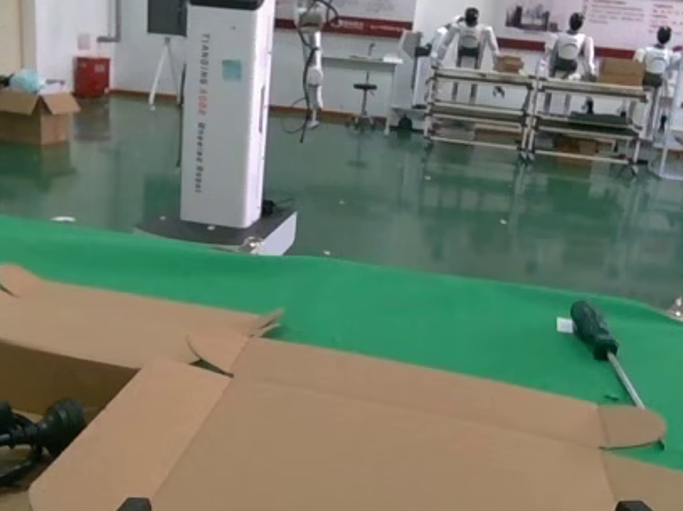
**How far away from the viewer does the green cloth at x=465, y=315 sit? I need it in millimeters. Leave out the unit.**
705

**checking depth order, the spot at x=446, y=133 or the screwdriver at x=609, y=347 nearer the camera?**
screwdriver at x=609, y=347

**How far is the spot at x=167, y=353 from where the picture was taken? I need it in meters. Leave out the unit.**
0.475

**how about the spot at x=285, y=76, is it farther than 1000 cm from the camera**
No.

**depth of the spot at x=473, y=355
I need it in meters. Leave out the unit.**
0.622

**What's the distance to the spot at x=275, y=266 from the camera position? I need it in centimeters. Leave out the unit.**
78.9

